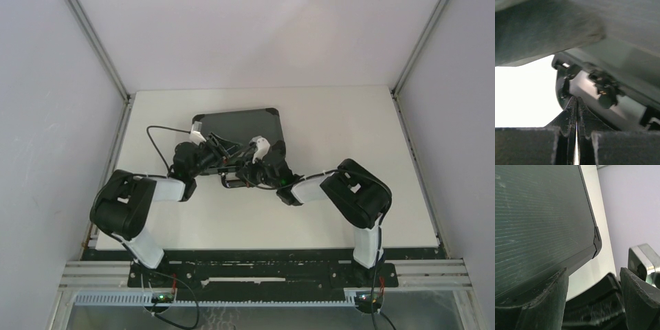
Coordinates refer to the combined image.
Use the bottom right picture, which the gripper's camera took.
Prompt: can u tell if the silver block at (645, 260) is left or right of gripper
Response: right

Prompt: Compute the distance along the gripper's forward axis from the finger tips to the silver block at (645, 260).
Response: The silver block at (645, 260): 1.6 cm.

